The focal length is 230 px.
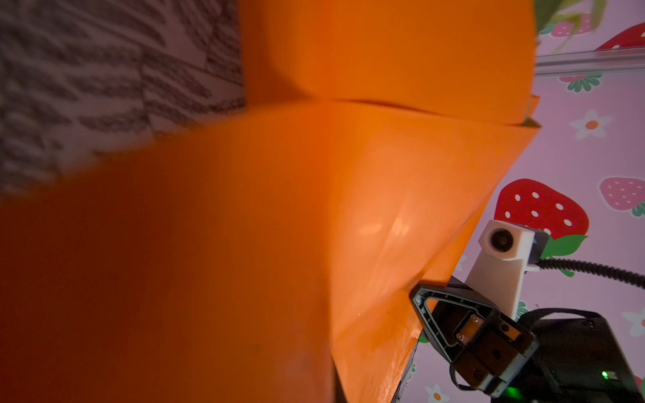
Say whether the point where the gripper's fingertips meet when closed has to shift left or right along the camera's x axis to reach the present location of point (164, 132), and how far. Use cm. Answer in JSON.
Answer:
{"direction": "left", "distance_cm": 3.3}

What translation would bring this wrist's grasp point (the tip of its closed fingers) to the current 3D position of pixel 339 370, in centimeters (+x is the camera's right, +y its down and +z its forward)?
(1.5, 2.8, 2.5)

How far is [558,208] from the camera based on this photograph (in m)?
0.53

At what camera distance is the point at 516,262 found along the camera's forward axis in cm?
20.9

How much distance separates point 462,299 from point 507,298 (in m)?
0.05

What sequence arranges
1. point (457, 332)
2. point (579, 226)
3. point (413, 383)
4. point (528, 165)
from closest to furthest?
point (457, 332) → point (579, 226) → point (528, 165) → point (413, 383)

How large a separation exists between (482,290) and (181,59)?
0.29 meters

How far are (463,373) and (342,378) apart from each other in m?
0.15

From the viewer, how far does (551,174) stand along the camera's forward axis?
0.54m

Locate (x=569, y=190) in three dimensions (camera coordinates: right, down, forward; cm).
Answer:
(59.3, -4.6, 51.9)

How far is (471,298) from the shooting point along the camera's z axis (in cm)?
20.2

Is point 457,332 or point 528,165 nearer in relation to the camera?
point 457,332

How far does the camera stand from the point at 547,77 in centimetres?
55.2

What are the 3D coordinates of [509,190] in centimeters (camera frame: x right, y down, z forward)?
(51.0, -4.9, 58.1)

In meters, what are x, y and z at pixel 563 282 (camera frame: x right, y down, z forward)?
(0.576, 0.152, 0.516)

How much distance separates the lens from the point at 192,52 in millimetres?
52

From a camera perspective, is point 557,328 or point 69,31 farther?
point 557,328

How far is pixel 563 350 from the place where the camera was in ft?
0.70

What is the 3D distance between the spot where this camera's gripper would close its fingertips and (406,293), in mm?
122

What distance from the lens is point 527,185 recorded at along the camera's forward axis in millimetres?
562

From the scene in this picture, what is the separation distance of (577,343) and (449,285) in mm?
128

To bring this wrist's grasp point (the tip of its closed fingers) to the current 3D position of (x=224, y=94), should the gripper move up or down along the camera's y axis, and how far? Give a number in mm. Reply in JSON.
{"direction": "up", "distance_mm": 79}

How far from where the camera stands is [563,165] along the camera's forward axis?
52.7cm

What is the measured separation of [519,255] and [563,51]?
609 millimetres

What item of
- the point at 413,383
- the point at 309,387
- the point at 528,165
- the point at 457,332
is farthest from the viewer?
the point at 413,383

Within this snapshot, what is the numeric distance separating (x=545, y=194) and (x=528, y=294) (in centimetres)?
22.9

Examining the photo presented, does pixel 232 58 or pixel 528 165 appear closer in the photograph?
pixel 232 58
